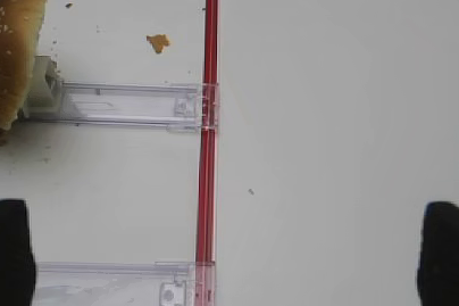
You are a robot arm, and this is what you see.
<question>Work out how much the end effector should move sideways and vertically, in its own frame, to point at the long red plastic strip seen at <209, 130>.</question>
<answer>Go 1.1 cm left and 10.0 cm down.</answer>
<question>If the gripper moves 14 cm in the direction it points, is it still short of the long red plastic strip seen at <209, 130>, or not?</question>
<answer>Yes</answer>
